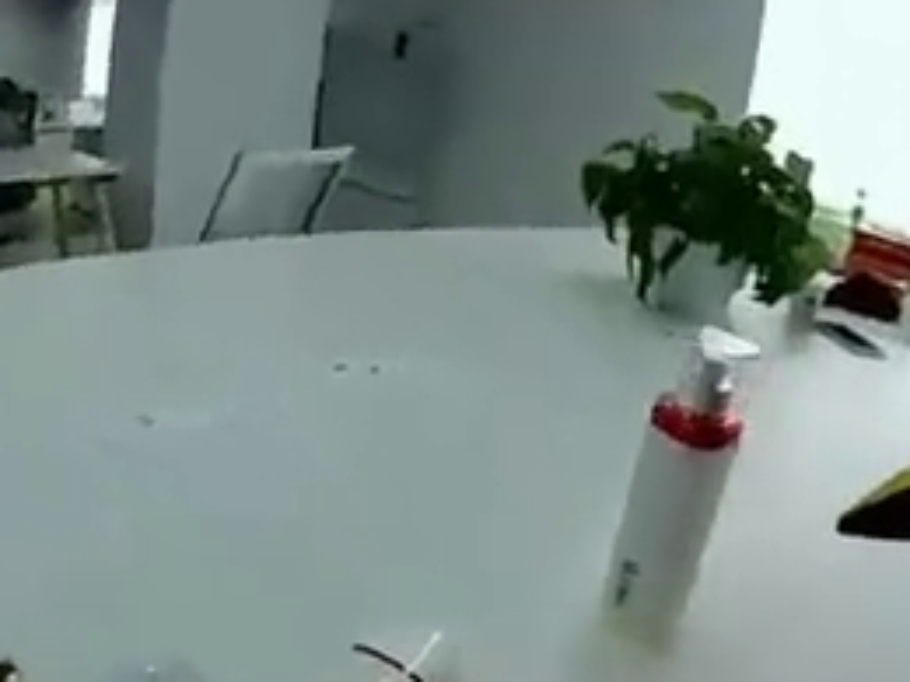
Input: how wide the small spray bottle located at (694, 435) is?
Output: Approximately 46 millimetres.
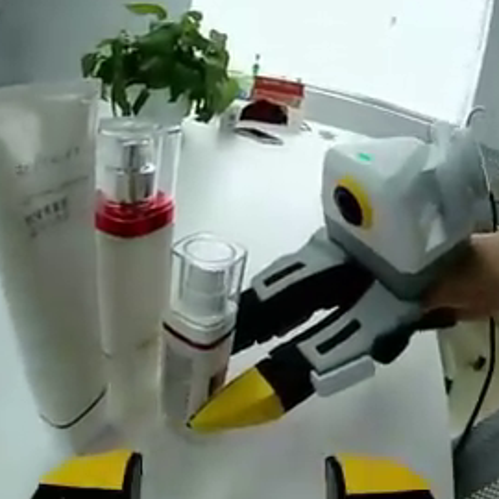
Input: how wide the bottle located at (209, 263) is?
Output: Approximately 32 millimetres.
